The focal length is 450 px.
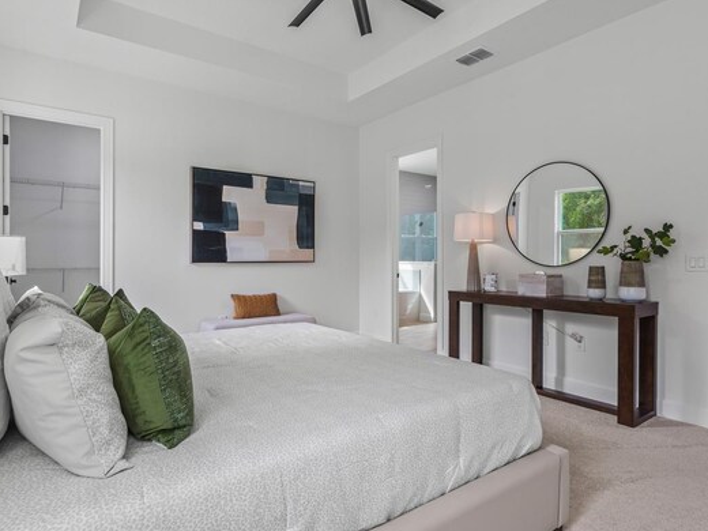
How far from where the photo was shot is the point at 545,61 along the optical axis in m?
3.67

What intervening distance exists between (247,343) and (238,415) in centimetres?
117

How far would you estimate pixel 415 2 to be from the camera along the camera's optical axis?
2.83 metres

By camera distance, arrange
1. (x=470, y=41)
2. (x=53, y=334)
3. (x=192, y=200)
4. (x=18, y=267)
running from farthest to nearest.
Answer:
1. (x=192, y=200)
2. (x=470, y=41)
3. (x=18, y=267)
4. (x=53, y=334)

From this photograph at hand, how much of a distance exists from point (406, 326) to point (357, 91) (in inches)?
152

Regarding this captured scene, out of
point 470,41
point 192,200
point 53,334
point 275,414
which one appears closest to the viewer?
point 53,334

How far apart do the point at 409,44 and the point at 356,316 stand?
10.2 feet

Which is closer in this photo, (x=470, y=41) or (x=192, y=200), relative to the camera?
(x=470, y=41)

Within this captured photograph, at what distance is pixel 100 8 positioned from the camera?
3229mm

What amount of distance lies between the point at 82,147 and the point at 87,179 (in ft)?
1.14

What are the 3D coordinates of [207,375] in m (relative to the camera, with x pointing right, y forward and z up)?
(-0.61, 1.85, -0.46)

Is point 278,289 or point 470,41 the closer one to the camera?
point 470,41

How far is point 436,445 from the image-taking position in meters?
1.42

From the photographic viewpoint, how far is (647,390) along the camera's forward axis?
119 inches

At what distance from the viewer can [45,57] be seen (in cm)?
362

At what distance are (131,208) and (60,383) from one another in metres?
3.36

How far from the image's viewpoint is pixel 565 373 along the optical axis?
11.7 feet

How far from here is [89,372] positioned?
1.07 metres

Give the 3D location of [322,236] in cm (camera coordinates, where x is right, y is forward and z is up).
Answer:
(-38, 529, 35)

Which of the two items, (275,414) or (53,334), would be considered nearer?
(53,334)

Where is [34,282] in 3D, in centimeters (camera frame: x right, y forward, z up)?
(-343, 474, -18)

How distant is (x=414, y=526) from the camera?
127cm

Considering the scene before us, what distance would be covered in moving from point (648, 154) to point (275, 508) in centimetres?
330
